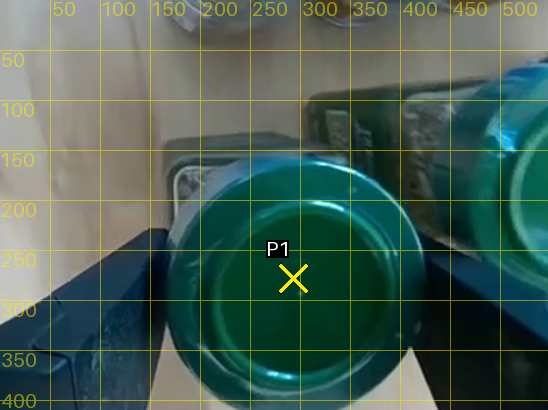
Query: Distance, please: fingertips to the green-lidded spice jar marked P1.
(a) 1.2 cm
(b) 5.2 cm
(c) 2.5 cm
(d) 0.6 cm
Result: (c)
